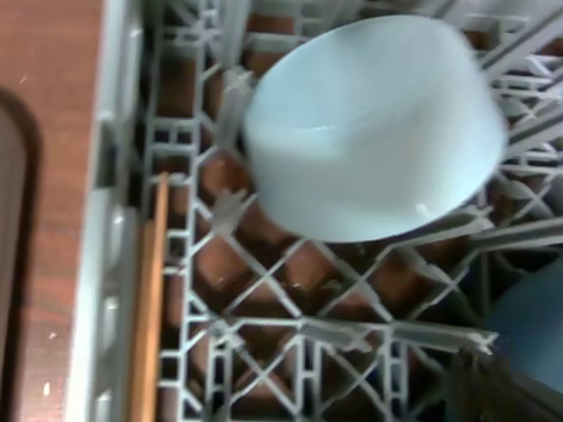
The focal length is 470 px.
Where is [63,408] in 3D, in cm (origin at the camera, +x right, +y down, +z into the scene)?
(-12.3, 11.3, 24.5)

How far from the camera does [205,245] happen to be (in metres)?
0.269

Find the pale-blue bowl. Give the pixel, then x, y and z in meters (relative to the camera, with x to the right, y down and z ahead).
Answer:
(373, 130), at (0.034, -0.031, 0.188)

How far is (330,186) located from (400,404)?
14.5cm

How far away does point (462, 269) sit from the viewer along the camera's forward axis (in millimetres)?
288

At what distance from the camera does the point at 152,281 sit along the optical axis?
0.801 feet

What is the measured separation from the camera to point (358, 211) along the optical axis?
0.197 metres

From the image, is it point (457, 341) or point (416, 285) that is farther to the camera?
point (416, 285)

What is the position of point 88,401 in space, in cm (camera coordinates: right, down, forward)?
(-7.1, 7.0, 16.0)

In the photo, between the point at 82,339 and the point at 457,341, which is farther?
the point at 457,341

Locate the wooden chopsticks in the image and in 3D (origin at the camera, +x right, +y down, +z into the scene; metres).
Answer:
[143,352], at (-0.073, 0.075, 0.236)

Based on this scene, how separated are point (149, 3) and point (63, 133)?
0.094 m

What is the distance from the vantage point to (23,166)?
0.261 m

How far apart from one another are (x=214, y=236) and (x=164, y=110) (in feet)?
0.276

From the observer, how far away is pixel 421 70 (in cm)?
19.5

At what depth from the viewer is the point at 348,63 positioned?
0.212 meters

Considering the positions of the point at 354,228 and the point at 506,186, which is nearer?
the point at 354,228

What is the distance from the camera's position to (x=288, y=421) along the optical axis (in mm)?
254

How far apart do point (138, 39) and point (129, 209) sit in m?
0.084
